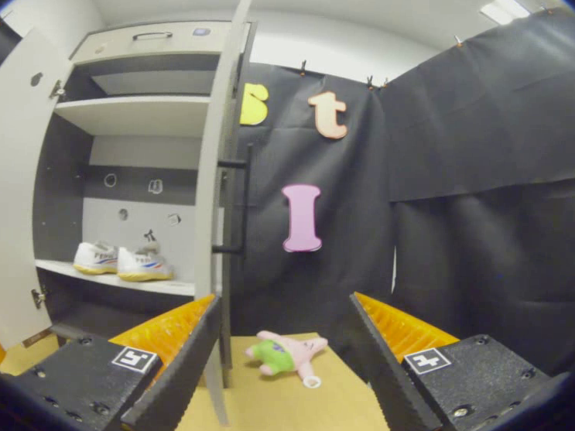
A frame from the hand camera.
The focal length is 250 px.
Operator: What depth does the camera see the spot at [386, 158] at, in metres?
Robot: around 1.084 metres
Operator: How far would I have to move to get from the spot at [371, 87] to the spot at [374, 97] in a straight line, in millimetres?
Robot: around 88 millimetres
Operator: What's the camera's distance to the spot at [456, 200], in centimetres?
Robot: around 75.6 centimetres
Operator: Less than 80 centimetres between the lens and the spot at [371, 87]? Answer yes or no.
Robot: no
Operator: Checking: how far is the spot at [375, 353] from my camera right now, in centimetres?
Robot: around 9.0 centimetres
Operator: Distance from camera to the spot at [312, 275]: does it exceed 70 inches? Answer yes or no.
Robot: no
